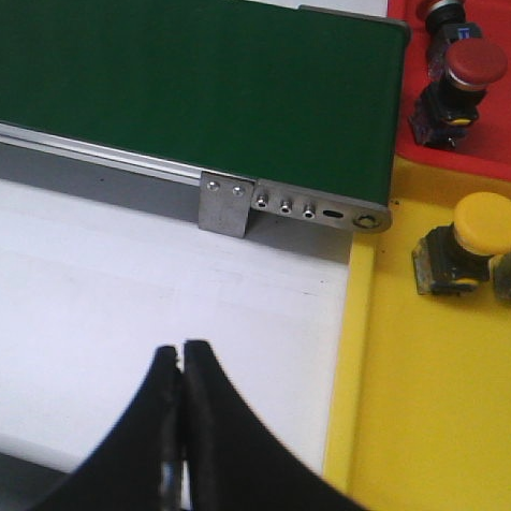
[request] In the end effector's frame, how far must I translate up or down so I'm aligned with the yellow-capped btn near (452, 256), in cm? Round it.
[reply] 5cm down
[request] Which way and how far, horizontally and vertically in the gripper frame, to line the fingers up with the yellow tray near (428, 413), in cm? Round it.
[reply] 14cm right, 14cm down
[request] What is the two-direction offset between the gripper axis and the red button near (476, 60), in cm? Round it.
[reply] 19cm right, 6cm up
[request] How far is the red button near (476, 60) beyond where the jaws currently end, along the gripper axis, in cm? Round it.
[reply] Around 27cm
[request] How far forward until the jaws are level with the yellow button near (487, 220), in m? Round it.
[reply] Around 0.18m
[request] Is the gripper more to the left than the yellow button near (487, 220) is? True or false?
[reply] True
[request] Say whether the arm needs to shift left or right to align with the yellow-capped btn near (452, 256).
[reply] Right
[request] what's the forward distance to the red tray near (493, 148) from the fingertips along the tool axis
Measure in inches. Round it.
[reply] Around 12in
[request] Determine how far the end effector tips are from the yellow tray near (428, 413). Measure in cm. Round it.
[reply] Around 26cm
